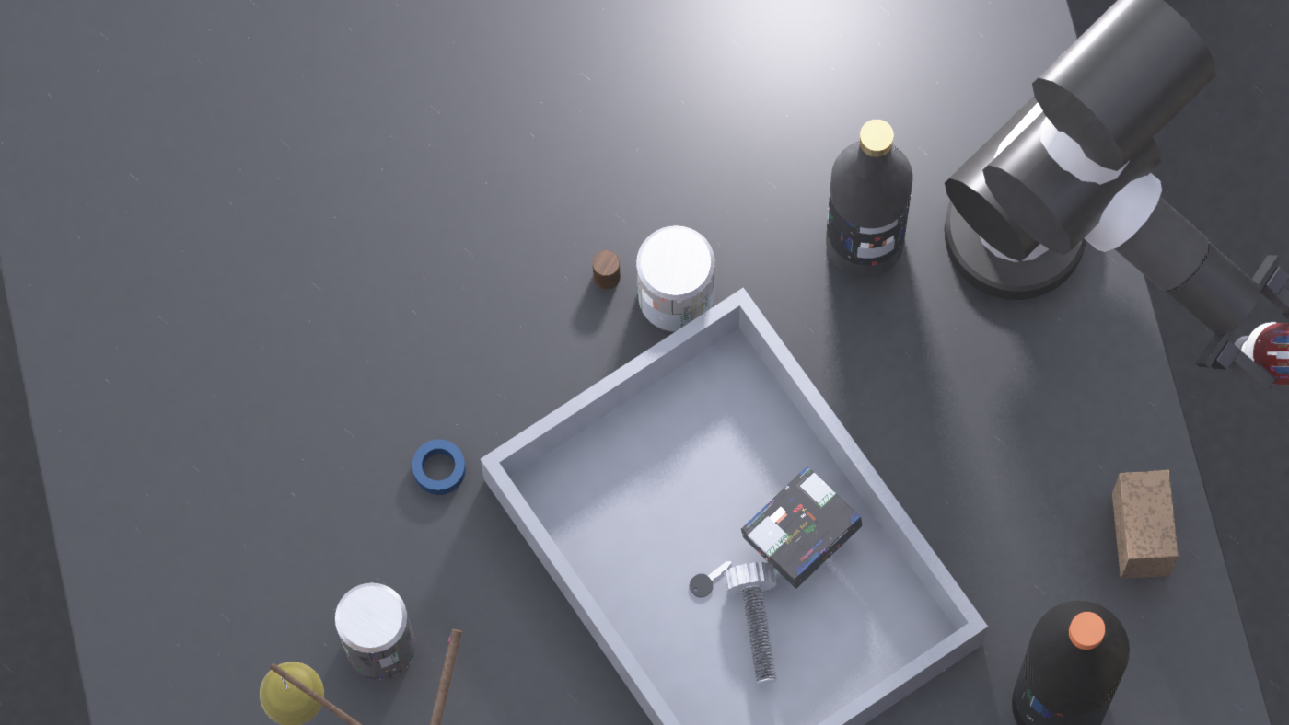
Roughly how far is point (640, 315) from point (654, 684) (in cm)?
36.7

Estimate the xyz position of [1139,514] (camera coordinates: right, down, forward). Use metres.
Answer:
(0.462, 0.142, 3.833)

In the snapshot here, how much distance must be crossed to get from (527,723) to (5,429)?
125.2cm

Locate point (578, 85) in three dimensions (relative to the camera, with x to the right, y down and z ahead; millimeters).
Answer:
(-65, -273, 4048)

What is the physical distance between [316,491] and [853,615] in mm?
527

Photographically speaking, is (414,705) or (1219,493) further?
(1219,493)

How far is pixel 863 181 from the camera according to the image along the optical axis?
377.5 centimetres

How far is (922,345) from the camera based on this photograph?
3.964m

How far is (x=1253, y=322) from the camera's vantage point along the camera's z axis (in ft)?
16.122

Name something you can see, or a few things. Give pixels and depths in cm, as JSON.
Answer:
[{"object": "cylinder", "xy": [606, 270], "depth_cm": 394.6}, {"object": "ball", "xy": [293, 697], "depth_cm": 358.8}]

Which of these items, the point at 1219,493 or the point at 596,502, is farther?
the point at 1219,493

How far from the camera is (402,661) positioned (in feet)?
12.606

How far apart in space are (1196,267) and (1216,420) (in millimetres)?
1329

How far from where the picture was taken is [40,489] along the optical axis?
4.877 m

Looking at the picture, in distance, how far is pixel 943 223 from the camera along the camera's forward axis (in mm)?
4000

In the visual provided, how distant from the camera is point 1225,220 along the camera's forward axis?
4952mm

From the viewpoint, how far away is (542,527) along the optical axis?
12.599 ft

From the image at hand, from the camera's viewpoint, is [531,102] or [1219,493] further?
[1219,493]
